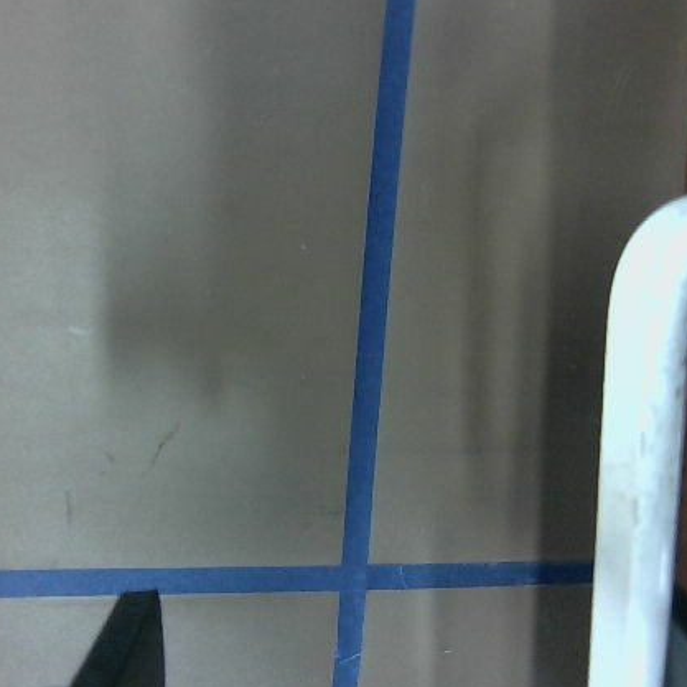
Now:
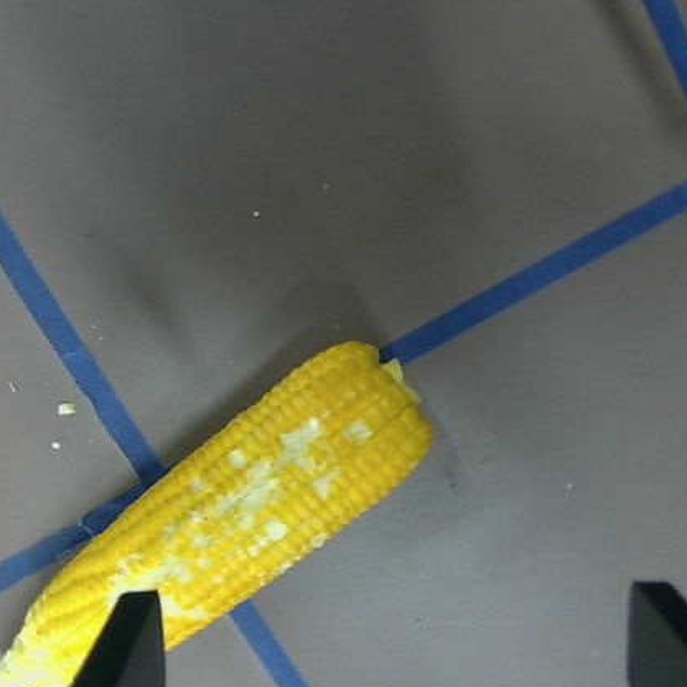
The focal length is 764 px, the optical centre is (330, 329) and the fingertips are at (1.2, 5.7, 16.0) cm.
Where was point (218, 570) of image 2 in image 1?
out of view
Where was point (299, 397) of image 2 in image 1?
out of view
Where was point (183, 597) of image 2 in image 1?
out of view
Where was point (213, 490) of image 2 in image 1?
out of view
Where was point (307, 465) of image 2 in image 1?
out of view
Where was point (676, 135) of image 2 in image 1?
[321, 523]
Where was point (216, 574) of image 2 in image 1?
out of view
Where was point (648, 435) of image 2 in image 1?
out of view
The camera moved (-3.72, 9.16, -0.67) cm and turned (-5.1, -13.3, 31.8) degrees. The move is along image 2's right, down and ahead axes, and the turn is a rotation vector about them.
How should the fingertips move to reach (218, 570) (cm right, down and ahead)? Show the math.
In image 1: out of view, so can't triangulate
Estimated depth ≈ 24.2 cm
Right of the camera = (x - centre x) * depth / focal length = (218 - 330) * 24.2 / 764 = -3.5 cm
Down from the camera = (y - centre y) * depth / focal length = (570 - 329) * 24.2 / 764 = 7.6 cm
Offset = (right, down, depth) - fingertips = (-3.5, 7.6, 24.2) - (1.2, 5.7, 16.0) = (-4.7, 1.9, 8.2) cm
Would closing now pinch that exact spot? no
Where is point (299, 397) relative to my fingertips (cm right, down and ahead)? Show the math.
In image 1: out of view, so can't triangulate
Estimated depth ≈ 24.5 cm
Right of the camera = (x - centre x) * depth / focal length = (299 - 330) * 24.5 / 764 = -1.0 cm
Down from the camera = (y - centre y) * depth / focal length = (397 - 329) * 24.5 / 764 = 2.2 cm
Offset = (right, down, depth) - fingertips = (-1.0, 2.2, 24.5) - (1.2, 5.7, 16.0) = (-2.2, -3.5, 8.5) cm
Would closing now pinch that exact spot? no
